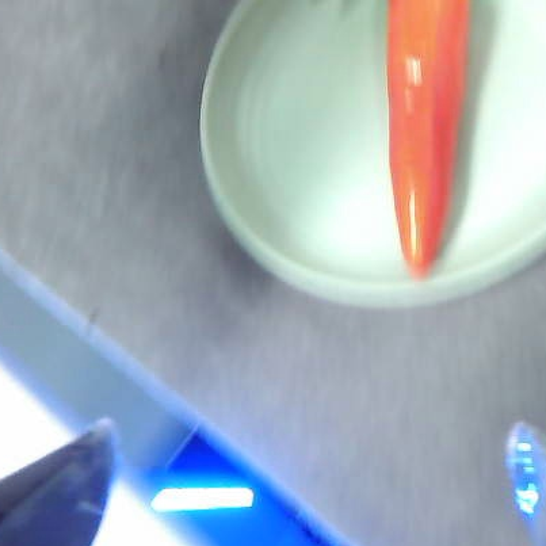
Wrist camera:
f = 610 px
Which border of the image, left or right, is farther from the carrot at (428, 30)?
left
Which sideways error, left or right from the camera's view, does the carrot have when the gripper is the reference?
right
